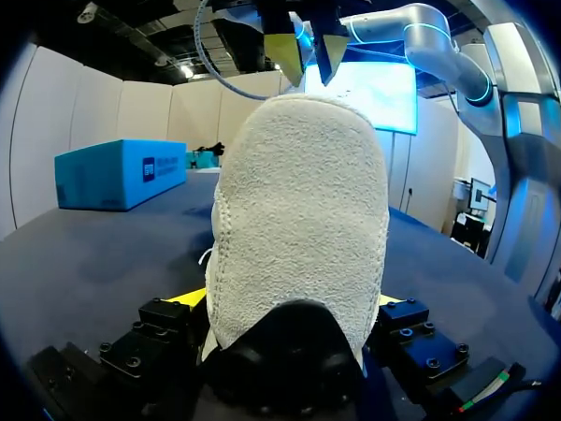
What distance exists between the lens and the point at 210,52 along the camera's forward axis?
11.184ft

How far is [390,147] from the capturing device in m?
1.789

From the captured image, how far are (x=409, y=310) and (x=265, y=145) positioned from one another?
0.083 meters

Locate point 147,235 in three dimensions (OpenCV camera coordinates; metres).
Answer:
(-0.185, 0.033, 0.227)

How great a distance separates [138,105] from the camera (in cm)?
177.8

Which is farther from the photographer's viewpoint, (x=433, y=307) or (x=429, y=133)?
(x=429, y=133)

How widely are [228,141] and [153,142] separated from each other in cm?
205.2

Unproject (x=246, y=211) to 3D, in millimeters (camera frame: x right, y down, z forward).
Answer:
(-11, 0, 61)

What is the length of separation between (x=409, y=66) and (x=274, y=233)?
189.4 centimetres

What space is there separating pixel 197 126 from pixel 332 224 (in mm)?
2741

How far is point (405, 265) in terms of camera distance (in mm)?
201

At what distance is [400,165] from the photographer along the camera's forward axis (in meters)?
2.029

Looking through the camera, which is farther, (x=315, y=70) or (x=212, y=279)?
(x=315, y=70)

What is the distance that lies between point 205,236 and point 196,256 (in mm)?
55

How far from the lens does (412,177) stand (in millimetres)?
2039

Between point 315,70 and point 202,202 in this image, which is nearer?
point 202,202

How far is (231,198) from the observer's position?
63 millimetres

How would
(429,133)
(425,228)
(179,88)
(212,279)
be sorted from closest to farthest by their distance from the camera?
(212,279) < (425,228) < (429,133) < (179,88)

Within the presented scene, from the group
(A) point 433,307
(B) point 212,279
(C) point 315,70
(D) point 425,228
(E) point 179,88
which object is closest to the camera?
(B) point 212,279

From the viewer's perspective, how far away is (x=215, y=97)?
217.1 centimetres

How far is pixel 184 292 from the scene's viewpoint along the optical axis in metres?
0.139

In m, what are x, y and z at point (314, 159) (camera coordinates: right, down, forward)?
(0.011, -0.016, 0.060)

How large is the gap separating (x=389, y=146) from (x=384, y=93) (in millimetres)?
684
